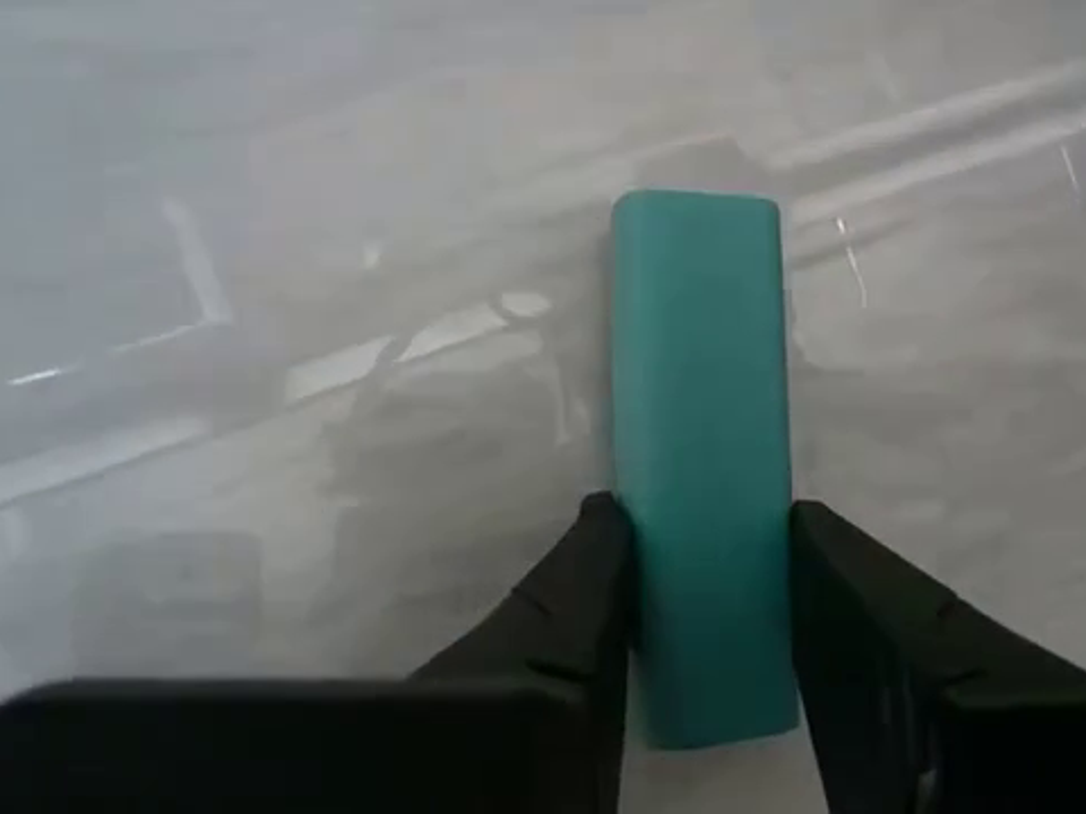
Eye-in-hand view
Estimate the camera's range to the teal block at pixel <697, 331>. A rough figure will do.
It's roughly 10 cm from the lens.
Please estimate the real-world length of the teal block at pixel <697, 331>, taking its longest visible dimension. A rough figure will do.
Looks like 7 cm.
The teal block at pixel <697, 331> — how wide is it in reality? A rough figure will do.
Close to 2 cm.
